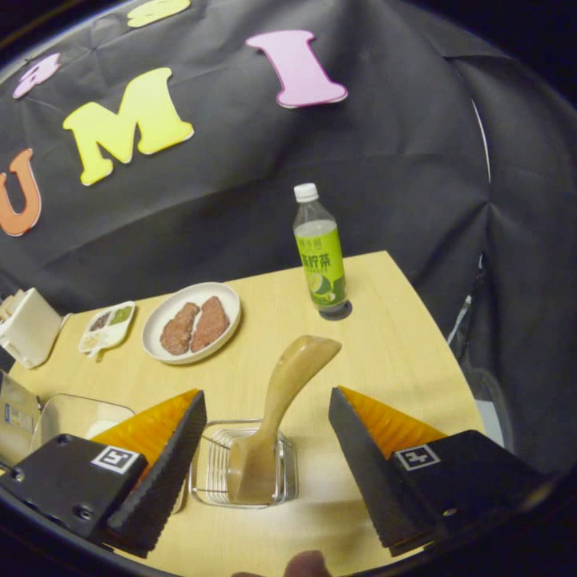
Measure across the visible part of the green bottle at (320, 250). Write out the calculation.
Physical span ≈ 6.0 cm
Edge pixels: (299, 256), (340, 245)
Span in pixels = √((340 - 299)² + (256 - 245)²) = 42 px
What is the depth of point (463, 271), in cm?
65.6
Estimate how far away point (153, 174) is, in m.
0.542
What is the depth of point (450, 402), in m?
0.220
